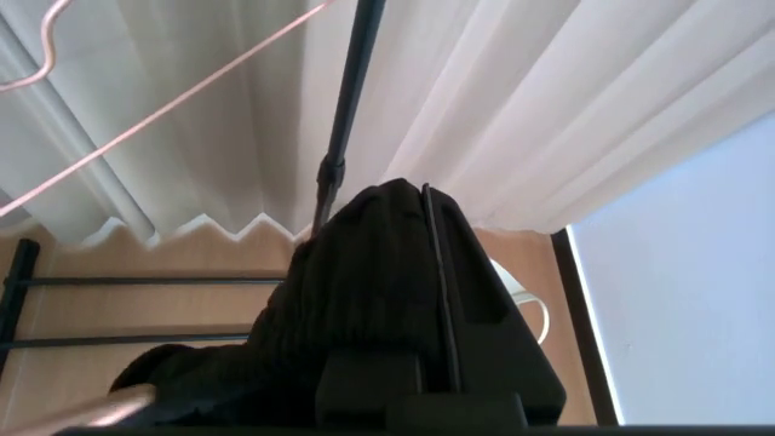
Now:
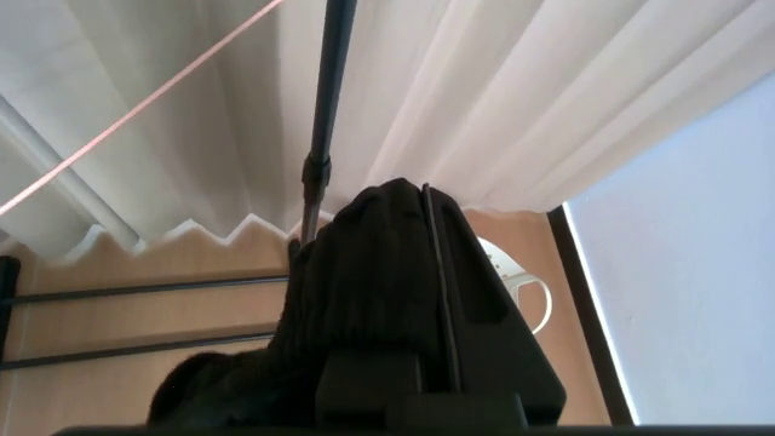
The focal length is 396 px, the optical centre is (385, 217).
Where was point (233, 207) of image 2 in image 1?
[245, 205]
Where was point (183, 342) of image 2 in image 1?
[188, 335]
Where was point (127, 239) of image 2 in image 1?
[144, 230]
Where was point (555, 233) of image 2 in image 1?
[557, 255]
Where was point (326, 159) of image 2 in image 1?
[341, 161]
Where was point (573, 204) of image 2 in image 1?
[576, 227]
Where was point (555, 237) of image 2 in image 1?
[557, 260]
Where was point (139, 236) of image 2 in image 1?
[155, 229]
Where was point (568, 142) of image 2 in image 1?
[574, 165]
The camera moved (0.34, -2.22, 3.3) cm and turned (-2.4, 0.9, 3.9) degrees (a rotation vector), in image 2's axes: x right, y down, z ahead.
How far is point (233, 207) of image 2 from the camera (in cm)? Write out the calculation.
Same point in image 1: (245, 205)
Lens distortion: small
Without the rotation = (245, 205) rotated by (2.4, -0.9, -3.9) degrees = (237, 198)
Parallax in y = 198 - 207 = -9 px, too small to triangulate
Depth by eye: about 111.5 cm
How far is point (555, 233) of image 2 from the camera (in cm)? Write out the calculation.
Same point in image 1: (557, 255)
Lens distortion: small
Without the rotation = (557, 255) rotated by (2.4, -0.9, -3.9) degrees = (551, 227)
Parallax in y = 227 - 233 = -6 px, too small to triangulate
Depth by eye: about 151.2 cm
